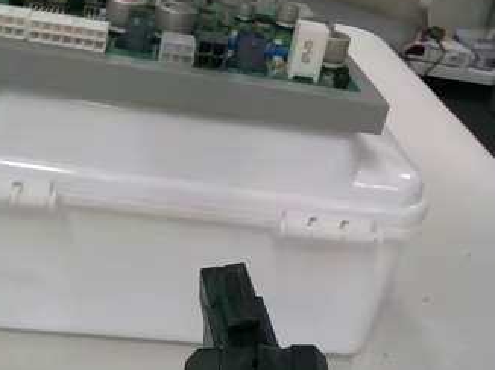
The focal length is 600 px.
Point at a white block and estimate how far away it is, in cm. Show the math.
Pixel: (310, 43)
Edges: (302, 76), (314, 21)
Size in pixels = √((314 − 302)² + (76 − 21)²) = 56 px
Physical size ≈ 2.5 cm
Depth = focal length × physical size ÷ size in pixels = 600 × 2.5 ÷ 56 = 26.8 cm
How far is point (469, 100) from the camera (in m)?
3.22
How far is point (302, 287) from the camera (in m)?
0.29
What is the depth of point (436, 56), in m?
3.05
